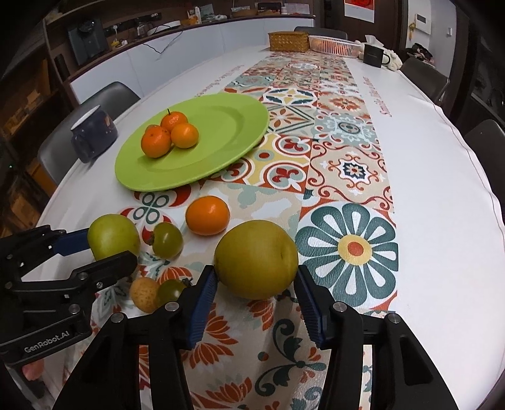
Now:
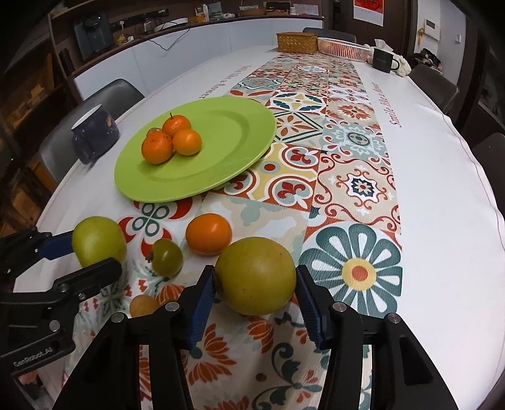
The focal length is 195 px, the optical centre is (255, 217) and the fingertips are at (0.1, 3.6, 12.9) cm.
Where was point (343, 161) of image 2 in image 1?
[335, 147]
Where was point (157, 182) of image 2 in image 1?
[157, 173]
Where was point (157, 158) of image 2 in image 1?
[156, 152]
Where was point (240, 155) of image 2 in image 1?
[235, 145]
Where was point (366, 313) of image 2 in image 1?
[365, 289]
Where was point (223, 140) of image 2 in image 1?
[219, 133]
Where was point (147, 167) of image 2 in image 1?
[147, 160]
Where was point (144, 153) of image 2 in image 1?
[144, 147]
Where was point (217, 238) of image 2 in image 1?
[215, 218]
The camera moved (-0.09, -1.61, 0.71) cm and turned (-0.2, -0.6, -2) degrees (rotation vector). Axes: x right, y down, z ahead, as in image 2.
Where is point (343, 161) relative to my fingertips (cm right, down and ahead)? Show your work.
Same point in image 1: (335, 147)
Lens distortion: too large to triangulate
Depth ≈ 19.8 cm
Right of the camera ≈ 10.0 cm
Down from the camera ≈ -6.4 cm
Offset = (right, down, depth) − fingertips = (10.0, -6.4, 19.8) − (0.1, 3.6, 12.9) = (9.9, -10.0, 6.9) cm
Between the fingers? no
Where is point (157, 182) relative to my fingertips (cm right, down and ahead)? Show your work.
Same point in image 1: (157, 173)
Lens distortion: too large to triangulate
Depth ≈ 18.6 cm
Right of the camera ≈ -10.3 cm
Down from the camera ≈ -3.7 cm
Offset = (right, down, depth) − fingertips = (-10.3, -3.7, 18.6) − (0.1, 3.6, 12.9) = (-10.4, -7.3, 5.7) cm
Between the fingers? no
